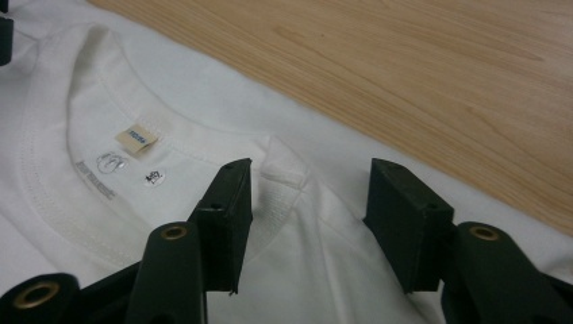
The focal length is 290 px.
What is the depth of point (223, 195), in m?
0.074
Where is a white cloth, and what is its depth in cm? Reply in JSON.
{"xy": [316, 277], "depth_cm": 8.8}
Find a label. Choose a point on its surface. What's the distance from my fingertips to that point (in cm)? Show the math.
Where the fingertips would meet: pixel (309, 178), depth ≈ 11.2 cm
Label: pixel (135, 138), depth ≈ 12.0 cm
Forward = object depth − fingertip depth = 12.0 − 11.2 = 0.8 cm
Right of the fingertips ≈ -7.0 cm
Down from the fingertips ≈ -1.6 cm
Total distance = √(forward² + right² + down²) = √(0.8² + (-7.0)² + (-1.6)²) = 7.2 cm
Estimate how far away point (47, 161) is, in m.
0.109
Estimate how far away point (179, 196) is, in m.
0.102
